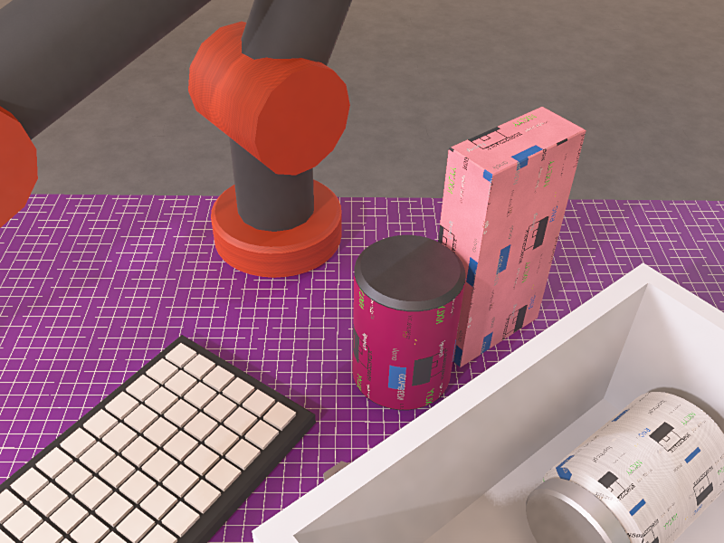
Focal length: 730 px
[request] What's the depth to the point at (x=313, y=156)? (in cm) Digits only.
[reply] 57.8
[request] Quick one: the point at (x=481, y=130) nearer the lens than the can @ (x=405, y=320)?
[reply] No
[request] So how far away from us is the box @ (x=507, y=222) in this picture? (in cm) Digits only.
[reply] 48.7
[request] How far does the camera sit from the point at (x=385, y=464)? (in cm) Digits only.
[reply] 36.2
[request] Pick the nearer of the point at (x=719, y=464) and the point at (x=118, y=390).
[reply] point at (x=719, y=464)
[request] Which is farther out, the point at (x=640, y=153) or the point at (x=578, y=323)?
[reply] point at (x=640, y=153)
